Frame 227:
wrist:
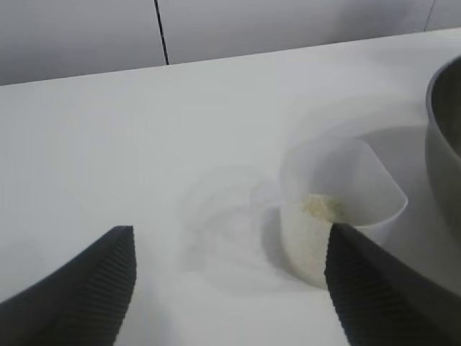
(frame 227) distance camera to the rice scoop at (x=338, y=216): 26.3 centimeters
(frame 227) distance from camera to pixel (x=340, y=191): 29.6 centimeters
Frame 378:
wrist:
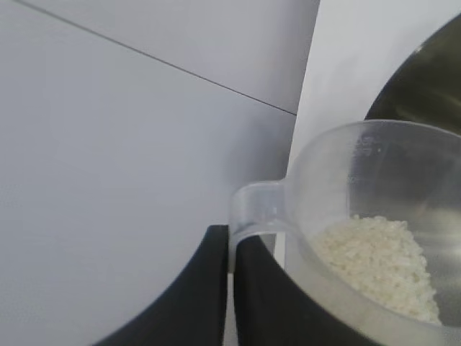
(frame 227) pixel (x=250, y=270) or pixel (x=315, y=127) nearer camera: pixel (x=250, y=270)
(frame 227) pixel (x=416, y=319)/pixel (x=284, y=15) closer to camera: pixel (x=416, y=319)
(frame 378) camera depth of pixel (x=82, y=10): 39.9 centimeters
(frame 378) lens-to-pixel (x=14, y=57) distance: 37.6 centimeters
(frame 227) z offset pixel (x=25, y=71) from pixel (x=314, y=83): 7.9 centimeters
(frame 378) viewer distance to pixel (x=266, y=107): 53.4 centimeters
